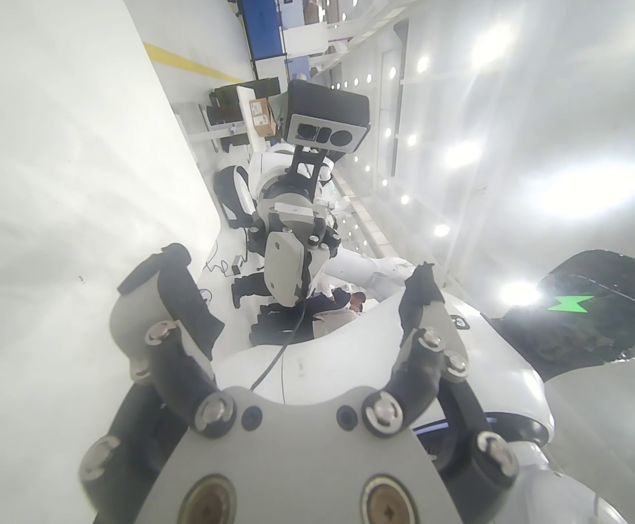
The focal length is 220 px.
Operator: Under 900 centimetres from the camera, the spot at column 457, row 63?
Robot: Yes.
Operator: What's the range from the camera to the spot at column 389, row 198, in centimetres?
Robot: Estimated at 635.7 centimetres.
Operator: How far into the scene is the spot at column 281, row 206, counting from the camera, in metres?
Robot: I'd say 0.220 metres.
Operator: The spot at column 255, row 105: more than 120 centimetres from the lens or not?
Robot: Yes.
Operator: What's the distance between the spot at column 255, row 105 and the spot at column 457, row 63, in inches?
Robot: roughly 165.4 inches
